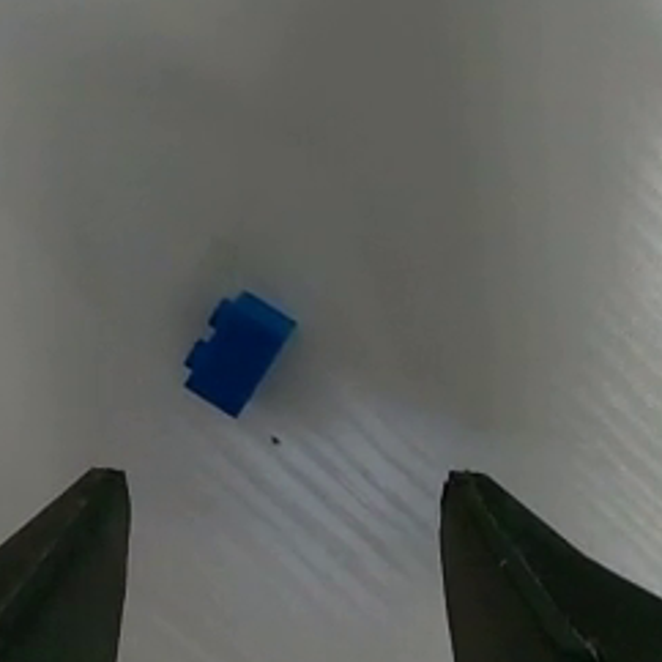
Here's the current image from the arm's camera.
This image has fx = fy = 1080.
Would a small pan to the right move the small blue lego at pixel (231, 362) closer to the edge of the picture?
yes
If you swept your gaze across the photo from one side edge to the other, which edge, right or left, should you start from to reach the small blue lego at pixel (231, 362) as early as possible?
left
